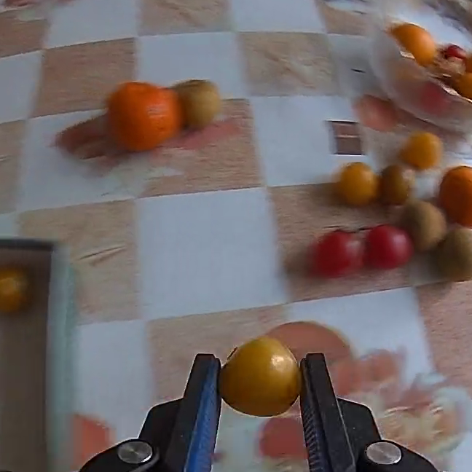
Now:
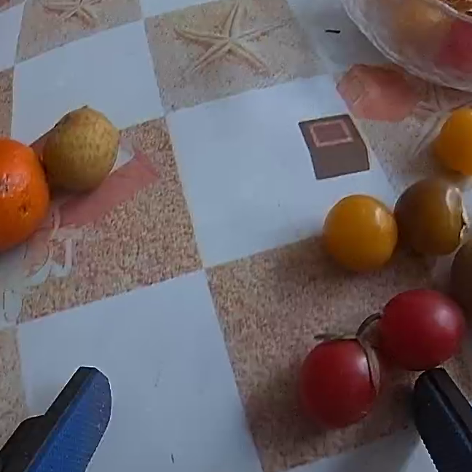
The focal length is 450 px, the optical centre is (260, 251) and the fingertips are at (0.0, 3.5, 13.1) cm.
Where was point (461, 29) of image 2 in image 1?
[431, 87]
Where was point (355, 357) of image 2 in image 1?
[347, 241]
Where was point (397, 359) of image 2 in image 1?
[368, 259]
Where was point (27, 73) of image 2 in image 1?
[146, 46]
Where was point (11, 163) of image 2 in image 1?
[157, 99]
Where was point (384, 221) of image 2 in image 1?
[371, 178]
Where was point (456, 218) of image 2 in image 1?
[407, 185]
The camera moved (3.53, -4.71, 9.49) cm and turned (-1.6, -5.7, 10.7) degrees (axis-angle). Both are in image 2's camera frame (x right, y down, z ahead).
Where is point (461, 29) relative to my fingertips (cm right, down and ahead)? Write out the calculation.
In image 1: (431, 87)
Lens distortion: too large to triangulate
Depth by eye: about 11.5 cm
Right of the camera: about 6.1 cm
Down from the camera: about -6.7 cm
From the fingertips = (right, down, depth) - fingertips = (6.1, -6.7, 11.5) - (0.0, 3.5, 13.1) = (6.1, -10.2, -1.6) cm
Between the fingers? no
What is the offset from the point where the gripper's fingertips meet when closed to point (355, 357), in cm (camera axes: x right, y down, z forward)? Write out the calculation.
In image 1: (347, 241)
Lens distortion: small
With the camera's turn undone = (347, 241) rotated by (1.6, 5.7, -10.7) degrees = (390, 207)
Disparity in y = 207 - 357 = -150 px
Pixels from centre = 207 - 251 = -44 px
Depth = (focal length * move down - pixels from centre * move ahead) / disparity = (450 * (-4.71) - (-44) * 9.49) / (-150) = (-2119.5 - (-417.56)) / (-150) = -1701.94 / (-150) = 11.3 cm
Right of the camera: about 2.5 cm
Down from the camera: about 2.8 cm
From the fingertips = (right, down, depth) - fingertips = (2.5, 2.8, 11.3) - (0.0, 3.5, 13.1) = (2.5, -0.7, -1.8) cm
Between the fingers? maybe
